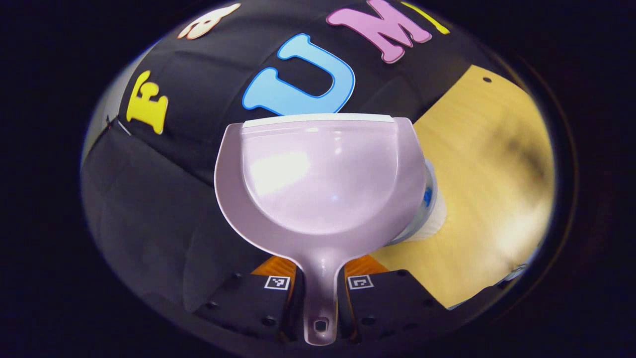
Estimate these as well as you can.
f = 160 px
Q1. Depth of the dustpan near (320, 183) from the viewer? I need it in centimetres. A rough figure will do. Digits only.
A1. 15

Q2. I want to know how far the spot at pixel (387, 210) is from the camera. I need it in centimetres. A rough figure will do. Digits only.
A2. 14

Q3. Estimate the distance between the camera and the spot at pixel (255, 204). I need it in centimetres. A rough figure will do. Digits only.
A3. 15

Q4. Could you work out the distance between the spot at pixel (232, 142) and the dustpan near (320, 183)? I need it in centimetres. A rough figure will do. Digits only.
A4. 10

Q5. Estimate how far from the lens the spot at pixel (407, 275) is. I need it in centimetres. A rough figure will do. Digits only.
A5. 7

